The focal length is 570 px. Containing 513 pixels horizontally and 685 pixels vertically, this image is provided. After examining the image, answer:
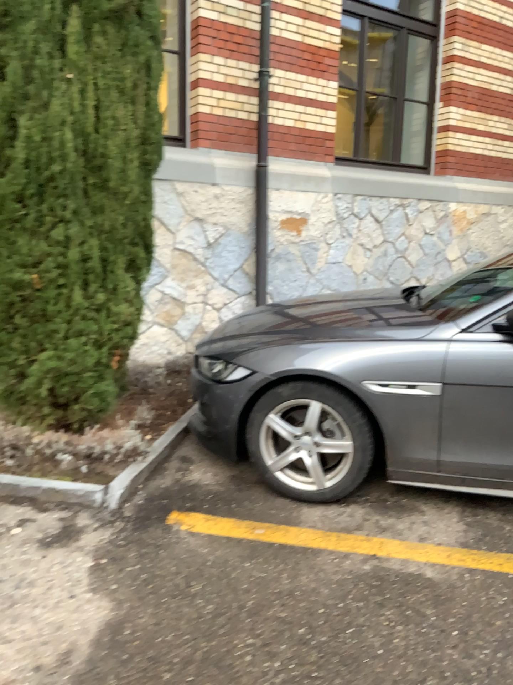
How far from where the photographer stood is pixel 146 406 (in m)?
3.70

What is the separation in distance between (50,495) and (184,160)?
317 centimetres

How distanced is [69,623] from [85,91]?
2.41 metres

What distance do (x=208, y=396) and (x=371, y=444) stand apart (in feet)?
2.84

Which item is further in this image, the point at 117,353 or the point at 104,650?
the point at 117,353

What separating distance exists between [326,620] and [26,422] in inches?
76.9

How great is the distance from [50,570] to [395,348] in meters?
1.74

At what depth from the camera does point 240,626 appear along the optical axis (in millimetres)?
1995

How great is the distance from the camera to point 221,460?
3289mm

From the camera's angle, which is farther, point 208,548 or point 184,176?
point 184,176

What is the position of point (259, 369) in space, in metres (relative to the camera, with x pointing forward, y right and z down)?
(2.81, 0.02, 0.17)

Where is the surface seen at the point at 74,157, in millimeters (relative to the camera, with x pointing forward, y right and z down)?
(2891, -913, -894)

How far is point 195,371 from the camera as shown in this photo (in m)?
3.06

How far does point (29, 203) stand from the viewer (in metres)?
2.85

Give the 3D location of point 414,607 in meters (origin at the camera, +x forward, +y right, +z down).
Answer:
(2.11, 0.59, 1.00)

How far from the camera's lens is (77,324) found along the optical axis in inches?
119

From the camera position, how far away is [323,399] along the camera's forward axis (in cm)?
275

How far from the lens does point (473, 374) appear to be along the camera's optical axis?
2.53m

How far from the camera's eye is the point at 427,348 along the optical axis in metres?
2.59

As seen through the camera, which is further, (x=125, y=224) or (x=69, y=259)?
(x=125, y=224)

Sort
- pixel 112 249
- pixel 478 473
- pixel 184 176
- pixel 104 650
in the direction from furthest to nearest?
pixel 184 176 → pixel 112 249 → pixel 478 473 → pixel 104 650

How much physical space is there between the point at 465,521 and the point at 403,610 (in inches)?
28.9

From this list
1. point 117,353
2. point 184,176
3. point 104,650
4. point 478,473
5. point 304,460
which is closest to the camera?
point 104,650
